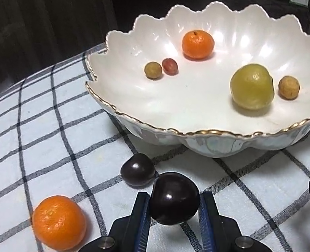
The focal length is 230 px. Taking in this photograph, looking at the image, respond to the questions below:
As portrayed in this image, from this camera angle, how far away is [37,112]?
0.303 m

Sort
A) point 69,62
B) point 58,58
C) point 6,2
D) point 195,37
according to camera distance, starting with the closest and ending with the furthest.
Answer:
point 195,37, point 69,62, point 6,2, point 58,58

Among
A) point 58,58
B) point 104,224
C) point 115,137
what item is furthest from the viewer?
point 58,58

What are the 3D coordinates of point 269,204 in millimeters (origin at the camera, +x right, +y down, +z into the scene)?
(93, 63, 165)

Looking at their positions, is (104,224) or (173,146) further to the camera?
(173,146)

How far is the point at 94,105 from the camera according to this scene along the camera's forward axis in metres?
0.293

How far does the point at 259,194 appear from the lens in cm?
17.3

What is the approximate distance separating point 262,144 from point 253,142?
0.011m

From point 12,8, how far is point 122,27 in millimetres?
389

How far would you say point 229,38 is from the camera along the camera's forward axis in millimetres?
326

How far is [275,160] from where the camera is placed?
19.4cm

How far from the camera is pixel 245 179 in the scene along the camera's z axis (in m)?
0.187

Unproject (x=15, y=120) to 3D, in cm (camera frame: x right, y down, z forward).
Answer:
(-20.7, -1.1, 30.0)

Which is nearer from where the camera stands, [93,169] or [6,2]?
[93,169]

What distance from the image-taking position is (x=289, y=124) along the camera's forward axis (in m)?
0.204

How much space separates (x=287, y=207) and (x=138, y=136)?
135 mm

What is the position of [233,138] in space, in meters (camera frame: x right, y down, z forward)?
(0.048, 0.007, 0.138)

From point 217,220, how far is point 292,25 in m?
0.297

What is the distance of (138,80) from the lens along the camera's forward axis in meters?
0.293

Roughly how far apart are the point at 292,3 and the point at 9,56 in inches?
27.77

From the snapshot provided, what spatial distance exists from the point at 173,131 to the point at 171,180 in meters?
0.048

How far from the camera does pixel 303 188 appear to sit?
0.546 ft

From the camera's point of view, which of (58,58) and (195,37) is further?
(58,58)
